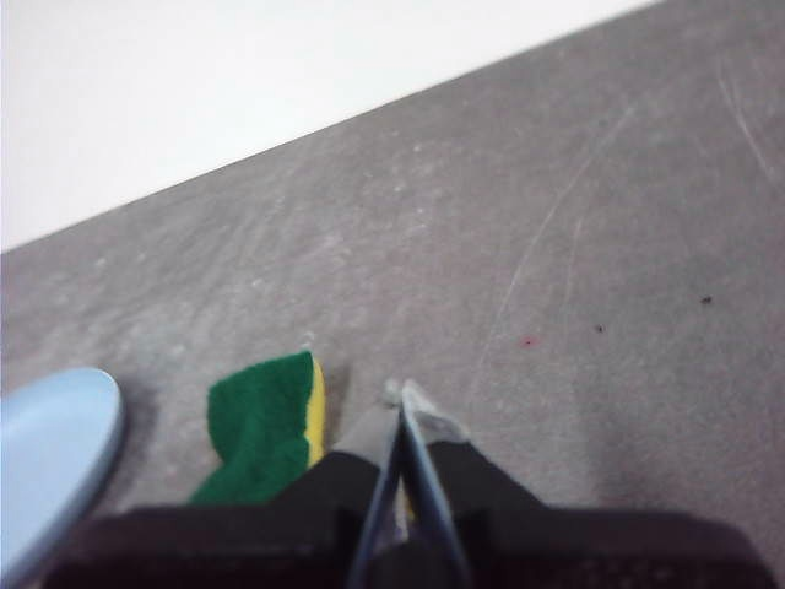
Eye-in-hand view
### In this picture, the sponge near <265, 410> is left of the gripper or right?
left

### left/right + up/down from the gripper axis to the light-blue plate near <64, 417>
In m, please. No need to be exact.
left 0.25 m and down 0.17 m

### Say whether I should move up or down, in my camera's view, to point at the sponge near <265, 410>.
down

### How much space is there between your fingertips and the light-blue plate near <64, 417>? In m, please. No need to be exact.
0.39 m

